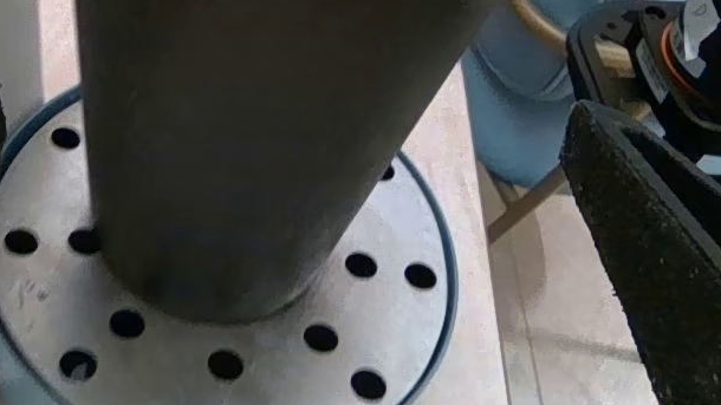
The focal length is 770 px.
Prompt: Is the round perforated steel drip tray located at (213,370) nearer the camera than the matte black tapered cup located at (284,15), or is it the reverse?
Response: matte black tapered cup

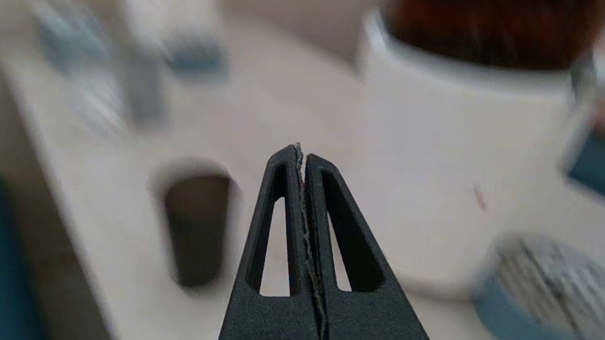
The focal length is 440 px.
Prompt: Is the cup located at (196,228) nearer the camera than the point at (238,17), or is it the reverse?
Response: cup located at (196,228)

